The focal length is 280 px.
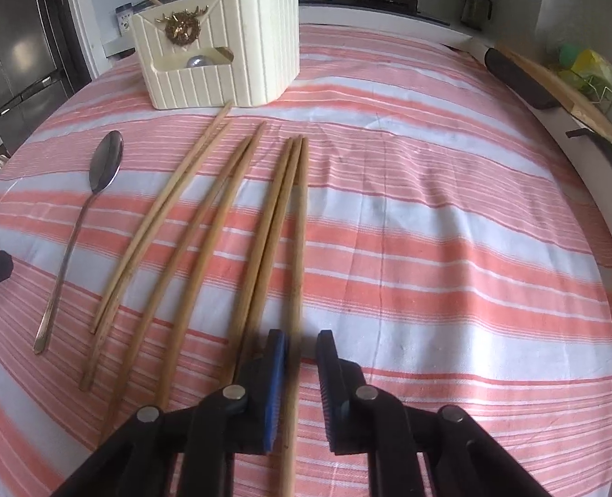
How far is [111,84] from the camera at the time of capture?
0.352m

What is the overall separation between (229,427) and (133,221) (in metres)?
0.158

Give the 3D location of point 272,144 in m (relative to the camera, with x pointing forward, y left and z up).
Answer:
(0.208, 0.025, 0.081)

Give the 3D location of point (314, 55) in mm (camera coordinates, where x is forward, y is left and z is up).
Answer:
(349, -13, 290)

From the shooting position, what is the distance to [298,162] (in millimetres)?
194

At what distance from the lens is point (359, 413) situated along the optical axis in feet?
0.220

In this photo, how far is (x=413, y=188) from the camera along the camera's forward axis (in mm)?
181

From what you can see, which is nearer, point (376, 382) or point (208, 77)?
point (376, 382)

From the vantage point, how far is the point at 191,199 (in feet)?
0.578

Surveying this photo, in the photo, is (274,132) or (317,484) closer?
(317,484)

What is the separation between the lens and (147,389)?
0.349 ft

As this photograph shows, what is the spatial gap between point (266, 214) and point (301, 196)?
0.082 ft

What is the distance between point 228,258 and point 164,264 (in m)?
0.039

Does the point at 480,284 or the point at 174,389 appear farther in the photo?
the point at 480,284

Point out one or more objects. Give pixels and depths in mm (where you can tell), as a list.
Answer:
- spoon [90,203]: 179 mm
- dark tray [521,80]
- chopsticks [219,220]: 162 mm

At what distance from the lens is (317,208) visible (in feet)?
0.560

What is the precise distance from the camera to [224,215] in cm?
16.5

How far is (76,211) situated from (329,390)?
0.233m
